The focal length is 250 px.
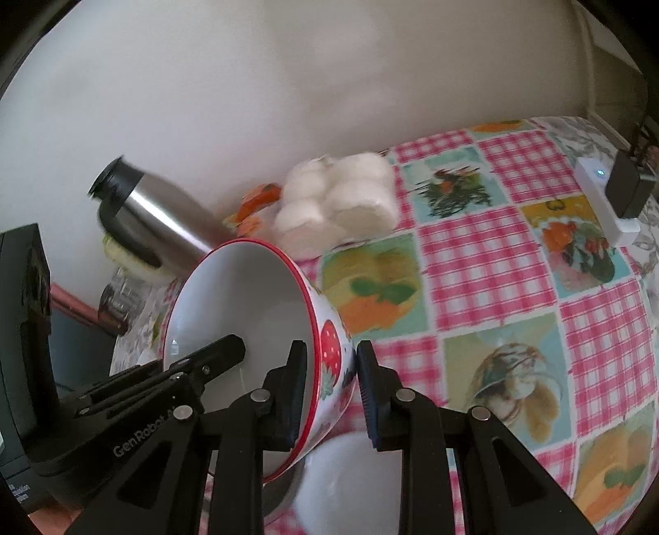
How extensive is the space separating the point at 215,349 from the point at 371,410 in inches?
3.89

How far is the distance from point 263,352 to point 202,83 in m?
0.421

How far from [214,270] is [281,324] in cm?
5.1

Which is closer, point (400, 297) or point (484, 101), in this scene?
point (400, 297)

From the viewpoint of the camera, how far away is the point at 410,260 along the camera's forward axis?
0.827ft

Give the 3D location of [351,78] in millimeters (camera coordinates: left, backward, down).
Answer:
(-36, -288, -307)

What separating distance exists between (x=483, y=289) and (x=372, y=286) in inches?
4.47

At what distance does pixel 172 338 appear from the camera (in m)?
0.132

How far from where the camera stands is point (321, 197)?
0.274 m

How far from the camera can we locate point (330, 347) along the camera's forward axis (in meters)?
0.093

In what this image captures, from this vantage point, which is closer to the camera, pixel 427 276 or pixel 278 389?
pixel 278 389

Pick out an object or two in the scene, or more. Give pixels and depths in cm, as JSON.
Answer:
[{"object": "bowl", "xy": [247, 313], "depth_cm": 15.3}]

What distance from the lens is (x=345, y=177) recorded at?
0.258 metres

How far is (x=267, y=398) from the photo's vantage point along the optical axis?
0.074 m

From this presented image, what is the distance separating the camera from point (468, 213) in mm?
242

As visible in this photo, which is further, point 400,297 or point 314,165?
point 314,165

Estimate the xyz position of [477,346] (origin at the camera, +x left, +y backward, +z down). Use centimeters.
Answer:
(-12.7, -18.4, 5.4)

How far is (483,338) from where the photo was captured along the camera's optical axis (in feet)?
0.603
